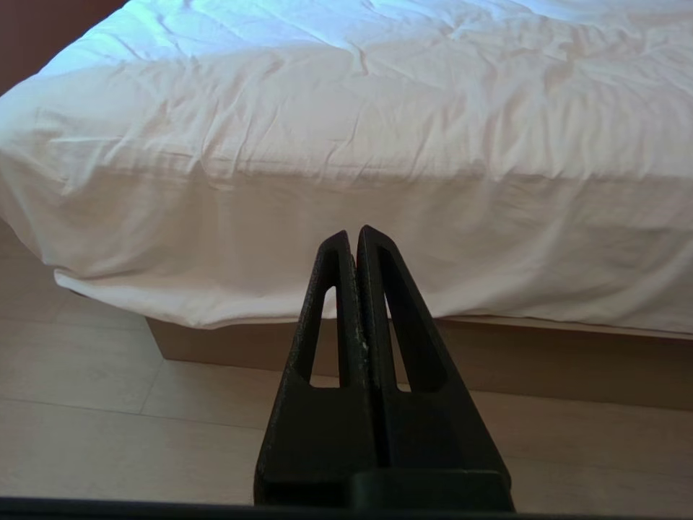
The surface at column 657, row 118 appears at a camera distance of 22.7 inches.
The segment joining the wooden floor at pixel column 30, row 404 and the bed at pixel column 354, row 145 has a length of 34.4 inches.
The wooden floor at pixel column 30, row 404 is at a depth of 36.4 inches.
The camera's distance to the surface at column 516, row 35 comes out to 31.1 inches.
The front-to-back separation from the surface at column 8, row 130 back to the surface at column 616, row 443 is 11.6 inches.
From the viewpoint of this photo, the surface at column 133, row 71 is 26.4 inches away.
